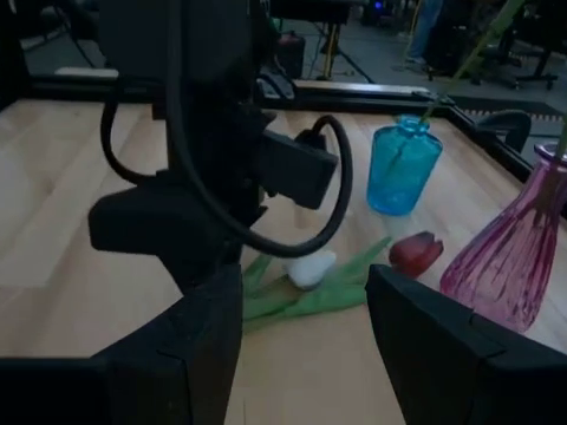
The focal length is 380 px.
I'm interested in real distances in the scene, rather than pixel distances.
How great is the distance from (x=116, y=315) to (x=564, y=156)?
0.306 metres

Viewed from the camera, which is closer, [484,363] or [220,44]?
[484,363]

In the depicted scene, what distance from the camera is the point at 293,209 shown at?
0.406 metres

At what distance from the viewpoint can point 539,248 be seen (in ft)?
0.822

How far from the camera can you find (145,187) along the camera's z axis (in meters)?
0.208

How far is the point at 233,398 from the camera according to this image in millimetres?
233

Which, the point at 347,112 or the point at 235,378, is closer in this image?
the point at 235,378

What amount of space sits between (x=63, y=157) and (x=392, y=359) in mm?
469

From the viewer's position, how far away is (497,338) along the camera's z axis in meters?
0.065

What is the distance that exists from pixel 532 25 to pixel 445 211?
4.344m

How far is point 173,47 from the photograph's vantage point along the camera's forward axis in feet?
0.486

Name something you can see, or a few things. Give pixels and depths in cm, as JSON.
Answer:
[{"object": "dark red tulip", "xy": [415, 253], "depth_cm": 32.4}]

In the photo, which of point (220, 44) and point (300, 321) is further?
point (300, 321)

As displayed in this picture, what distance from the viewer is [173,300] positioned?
0.290 meters

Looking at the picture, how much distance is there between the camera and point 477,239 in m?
0.276

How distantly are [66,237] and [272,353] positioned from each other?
213 mm

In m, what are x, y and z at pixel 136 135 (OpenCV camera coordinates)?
(-0.200, -0.105, 0.515)

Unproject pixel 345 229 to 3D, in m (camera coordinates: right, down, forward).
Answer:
(0.061, 0.017, 0.386)
